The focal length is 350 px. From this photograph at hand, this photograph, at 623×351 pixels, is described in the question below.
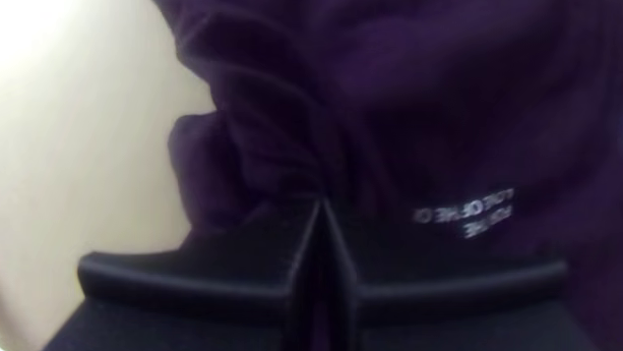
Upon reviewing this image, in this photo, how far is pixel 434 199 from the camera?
156mm

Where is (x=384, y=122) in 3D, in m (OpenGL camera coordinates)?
(0.033, 0.024, -0.155)

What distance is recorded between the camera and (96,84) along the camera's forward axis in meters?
0.17

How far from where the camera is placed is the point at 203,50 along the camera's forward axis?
0.484 ft

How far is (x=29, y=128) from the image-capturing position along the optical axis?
0.17 metres

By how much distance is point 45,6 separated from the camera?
0.18 meters

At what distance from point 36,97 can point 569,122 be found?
34.1cm

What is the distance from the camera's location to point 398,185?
0.509 ft

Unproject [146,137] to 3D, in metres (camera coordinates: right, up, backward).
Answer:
(-0.089, 0.018, -0.174)

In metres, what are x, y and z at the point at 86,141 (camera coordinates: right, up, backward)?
(-0.130, 0.014, -0.172)

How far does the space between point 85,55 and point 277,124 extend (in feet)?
0.46

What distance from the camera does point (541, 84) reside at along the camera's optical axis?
17.4cm

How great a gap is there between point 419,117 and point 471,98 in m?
0.03

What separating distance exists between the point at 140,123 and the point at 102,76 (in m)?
0.04

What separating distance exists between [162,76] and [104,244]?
100 mm

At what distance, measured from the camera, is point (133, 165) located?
17.2 cm

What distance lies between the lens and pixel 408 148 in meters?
0.16

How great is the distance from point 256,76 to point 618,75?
0.26 m
